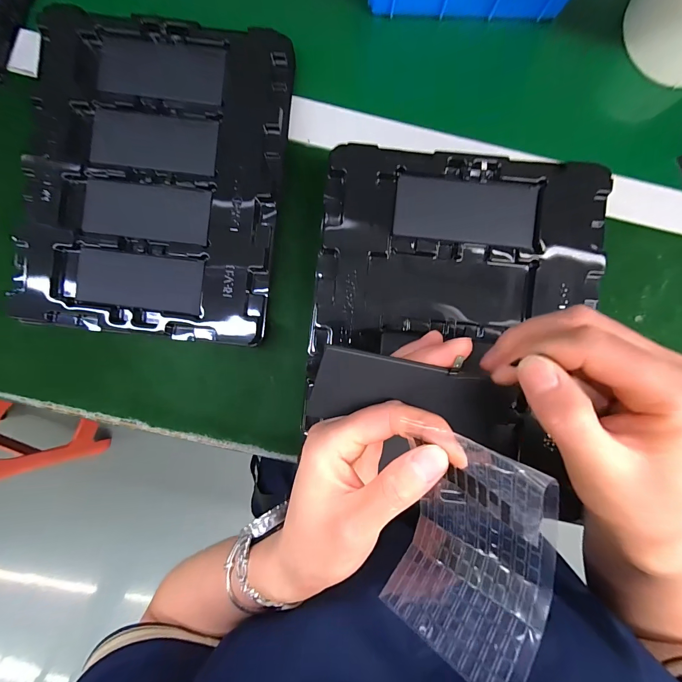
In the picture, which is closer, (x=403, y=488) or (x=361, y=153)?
(x=403, y=488)

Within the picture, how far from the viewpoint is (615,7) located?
0.335 metres

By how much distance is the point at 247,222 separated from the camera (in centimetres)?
29.6

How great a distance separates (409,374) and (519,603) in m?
0.109

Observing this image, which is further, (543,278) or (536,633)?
(543,278)

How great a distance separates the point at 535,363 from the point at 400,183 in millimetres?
184

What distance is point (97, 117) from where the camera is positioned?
297 millimetres

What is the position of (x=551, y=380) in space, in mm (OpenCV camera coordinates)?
(89, 17, 144)

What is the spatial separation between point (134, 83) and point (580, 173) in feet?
1.255

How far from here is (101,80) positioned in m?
0.297

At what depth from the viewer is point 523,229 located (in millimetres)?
265

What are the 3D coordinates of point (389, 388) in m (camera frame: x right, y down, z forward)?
(0.026, 0.026, 0.184)

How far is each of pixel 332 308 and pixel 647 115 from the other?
40.3cm

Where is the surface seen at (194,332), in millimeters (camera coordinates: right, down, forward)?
(-132, -7, 306)

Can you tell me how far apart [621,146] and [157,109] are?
48.4 cm

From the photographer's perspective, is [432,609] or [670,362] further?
[432,609]

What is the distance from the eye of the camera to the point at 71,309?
296 millimetres

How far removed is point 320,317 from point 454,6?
31.7 centimetres

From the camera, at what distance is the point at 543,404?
0.145m

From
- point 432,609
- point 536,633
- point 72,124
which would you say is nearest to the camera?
point 536,633

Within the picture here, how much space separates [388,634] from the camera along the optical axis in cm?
18.6

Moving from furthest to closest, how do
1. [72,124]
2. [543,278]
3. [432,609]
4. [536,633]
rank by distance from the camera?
[72,124], [543,278], [432,609], [536,633]

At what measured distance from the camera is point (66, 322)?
29.7cm
